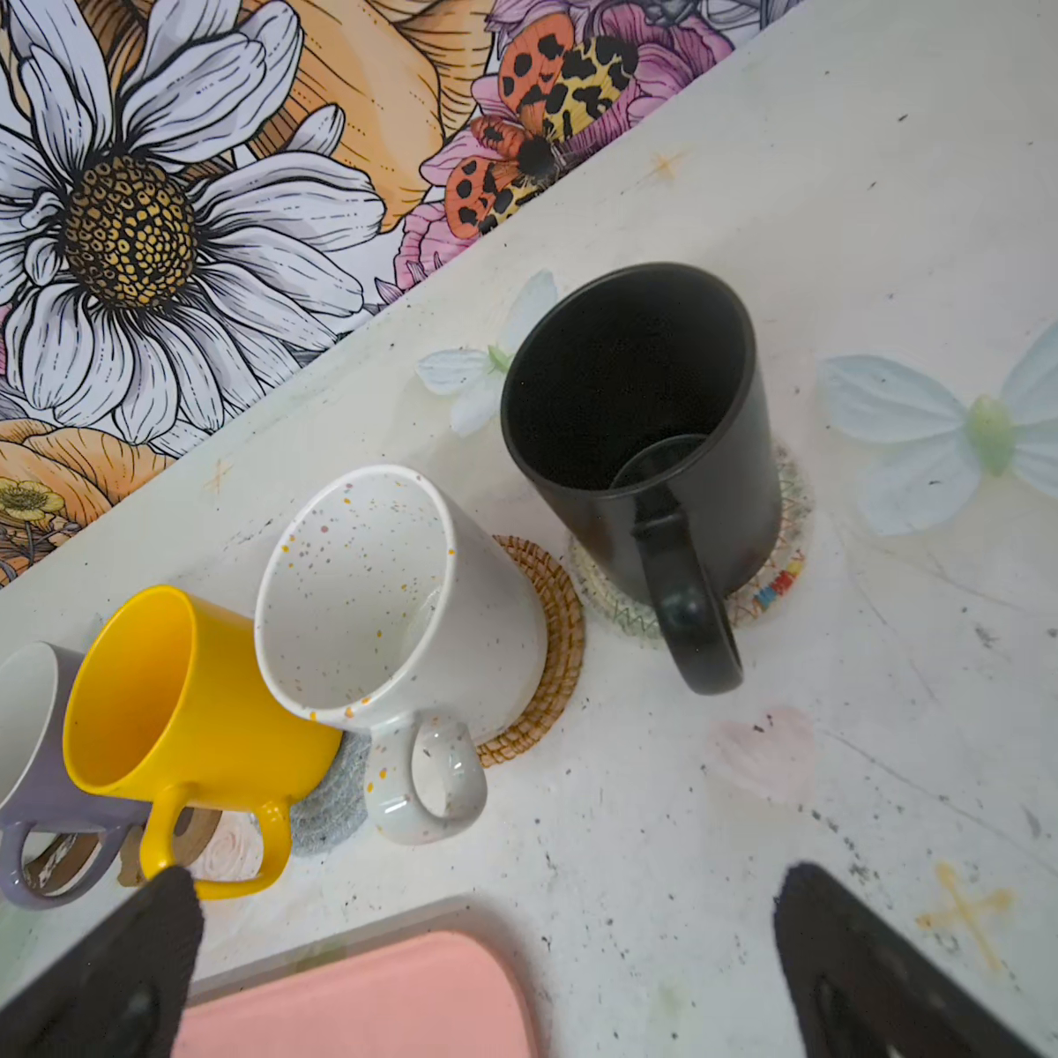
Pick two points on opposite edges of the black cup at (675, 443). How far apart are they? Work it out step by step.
Actual size ≈ 11.8 cm
Edge pixels: (564, 300), (766, 560)
Apparent size = √((766 − 564)² + (560 − 300)²) = 329 px
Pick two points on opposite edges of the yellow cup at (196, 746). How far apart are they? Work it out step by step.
Actual size ≈ 11.1 cm
Edge pixels: (72, 691), (304, 795)
Apparent size = √((304 − 72)² + (795 − 691)²) = 254 px
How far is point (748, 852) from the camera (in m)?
0.208
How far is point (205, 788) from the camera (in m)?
0.244
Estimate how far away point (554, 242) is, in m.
0.381
